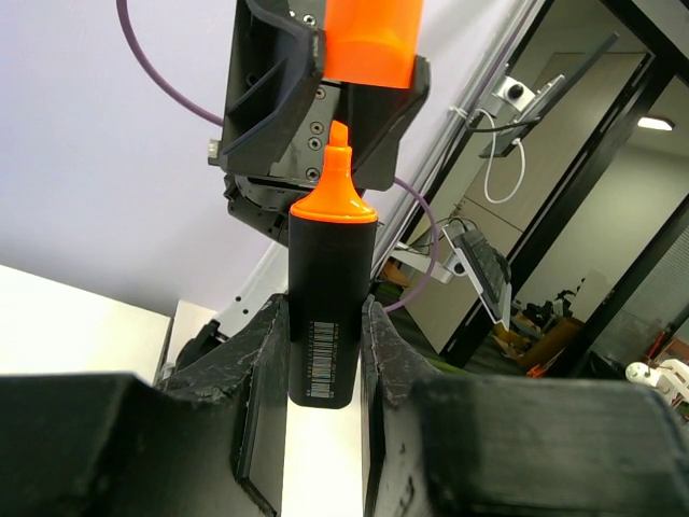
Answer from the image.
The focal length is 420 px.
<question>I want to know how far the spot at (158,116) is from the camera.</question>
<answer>~650 millimeters.</answer>
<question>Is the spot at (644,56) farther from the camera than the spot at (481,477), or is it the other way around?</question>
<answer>The spot at (644,56).</answer>
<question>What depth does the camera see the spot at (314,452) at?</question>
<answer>~631 millimeters.</answer>
